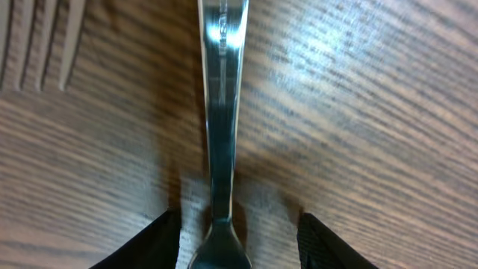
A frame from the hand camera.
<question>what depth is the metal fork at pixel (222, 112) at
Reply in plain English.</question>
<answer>Roughly 7.9 centimetres.</answer>
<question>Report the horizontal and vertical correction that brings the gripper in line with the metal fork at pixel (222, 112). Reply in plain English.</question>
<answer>Approximately 0.5 centimetres to the left and 4.4 centimetres up.</answer>
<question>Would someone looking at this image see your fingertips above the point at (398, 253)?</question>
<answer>Yes.</answer>
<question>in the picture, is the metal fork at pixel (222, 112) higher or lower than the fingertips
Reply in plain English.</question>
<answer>The metal fork at pixel (222, 112) is higher in the picture.</answer>
